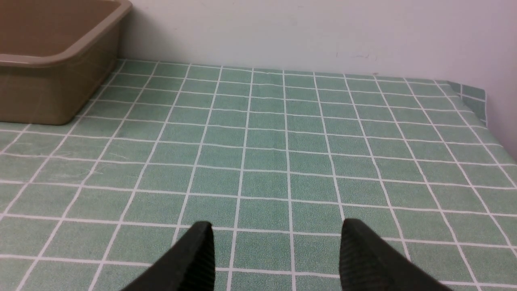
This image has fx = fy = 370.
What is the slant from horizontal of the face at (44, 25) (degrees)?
87°
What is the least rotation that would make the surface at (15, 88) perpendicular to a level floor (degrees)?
18°
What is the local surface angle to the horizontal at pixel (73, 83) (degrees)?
70°
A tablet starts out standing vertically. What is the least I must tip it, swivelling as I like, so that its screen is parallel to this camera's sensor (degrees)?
36°
